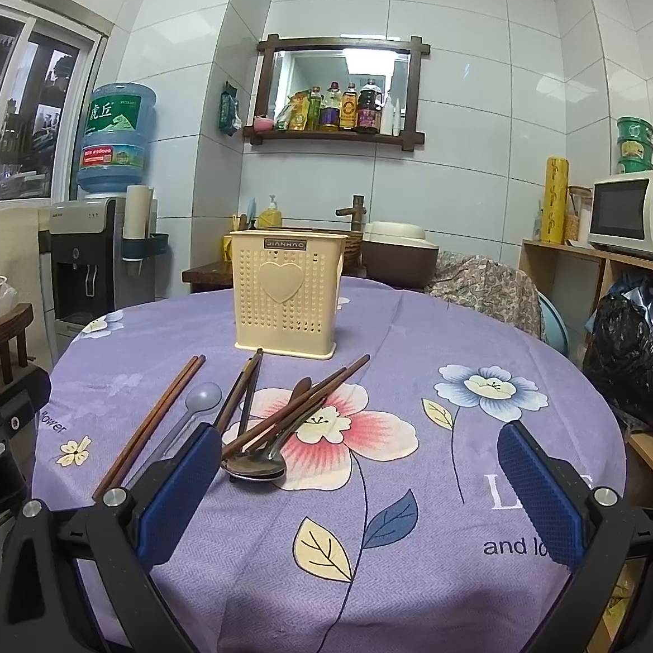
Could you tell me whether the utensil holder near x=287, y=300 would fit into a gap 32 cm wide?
Yes.
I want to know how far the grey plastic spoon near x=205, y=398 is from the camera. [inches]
11.6 in.
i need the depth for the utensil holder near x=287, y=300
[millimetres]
416 mm.
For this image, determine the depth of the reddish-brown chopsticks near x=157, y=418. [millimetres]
261 mm.
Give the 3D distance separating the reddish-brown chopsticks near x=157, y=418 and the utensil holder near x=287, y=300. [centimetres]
21.2 cm.
